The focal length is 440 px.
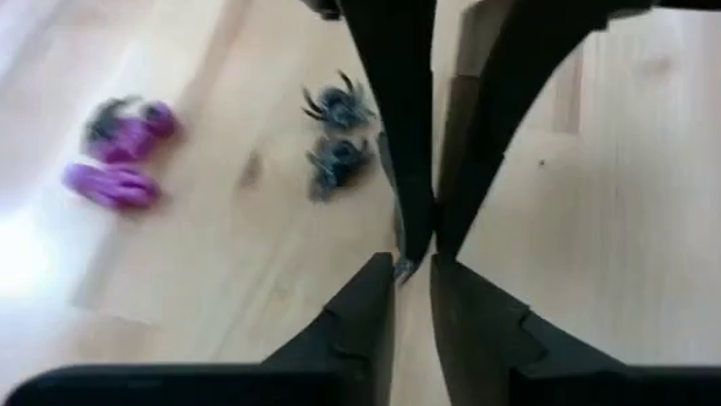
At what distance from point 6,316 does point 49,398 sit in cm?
16.9

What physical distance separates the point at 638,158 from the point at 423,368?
11.6 cm

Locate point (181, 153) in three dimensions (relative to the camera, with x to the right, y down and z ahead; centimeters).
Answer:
(-7.6, -2.1, 19.0)

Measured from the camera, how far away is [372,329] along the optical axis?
0.068m

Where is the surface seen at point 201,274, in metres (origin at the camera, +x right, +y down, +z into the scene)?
(-0.059, 0.026, 0.165)

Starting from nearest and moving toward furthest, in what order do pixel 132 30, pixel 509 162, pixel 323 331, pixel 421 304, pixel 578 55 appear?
pixel 323 331 < pixel 421 304 < pixel 509 162 < pixel 578 55 < pixel 132 30

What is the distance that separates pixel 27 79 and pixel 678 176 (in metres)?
0.295

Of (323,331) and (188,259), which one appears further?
(188,259)

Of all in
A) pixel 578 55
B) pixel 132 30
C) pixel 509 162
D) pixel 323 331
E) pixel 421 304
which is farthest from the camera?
pixel 132 30

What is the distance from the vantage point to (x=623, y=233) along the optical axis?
15.5 cm

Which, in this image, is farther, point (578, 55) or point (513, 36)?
point (578, 55)

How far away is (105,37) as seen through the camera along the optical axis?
0.747 ft

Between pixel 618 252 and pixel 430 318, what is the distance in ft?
0.232

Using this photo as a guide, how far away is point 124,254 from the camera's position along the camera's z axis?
0.564 ft

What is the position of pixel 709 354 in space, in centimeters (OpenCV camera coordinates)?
(11.0, 4.8, 13.6)

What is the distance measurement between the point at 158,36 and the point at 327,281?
0.158 metres

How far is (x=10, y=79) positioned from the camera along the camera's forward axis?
22.1cm

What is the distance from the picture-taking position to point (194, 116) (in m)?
0.199

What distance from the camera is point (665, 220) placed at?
156 mm

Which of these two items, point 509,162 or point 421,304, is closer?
point 421,304

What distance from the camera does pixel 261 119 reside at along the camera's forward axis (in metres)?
0.194

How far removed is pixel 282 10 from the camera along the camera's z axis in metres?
0.223

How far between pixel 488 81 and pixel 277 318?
0.105 metres
